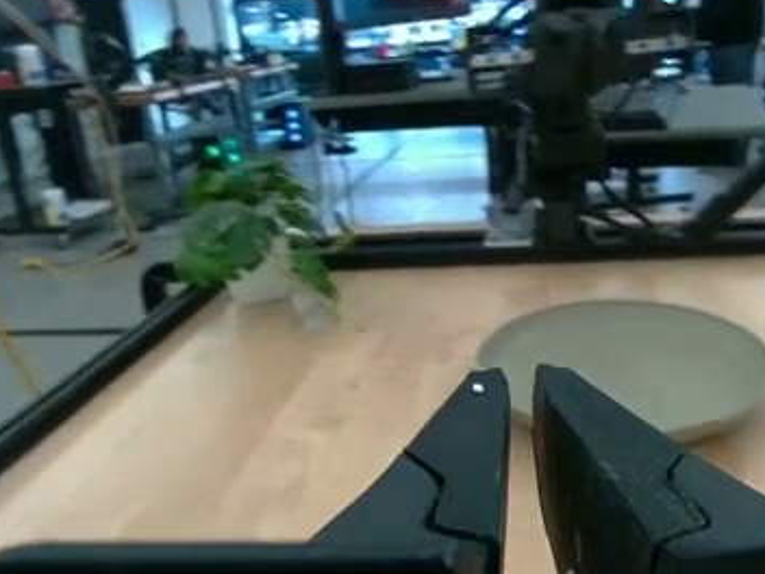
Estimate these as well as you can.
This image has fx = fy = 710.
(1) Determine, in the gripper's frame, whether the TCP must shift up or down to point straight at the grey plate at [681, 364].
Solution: down
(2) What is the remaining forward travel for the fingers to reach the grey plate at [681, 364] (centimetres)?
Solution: 34.7 cm
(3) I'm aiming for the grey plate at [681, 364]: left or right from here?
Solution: right
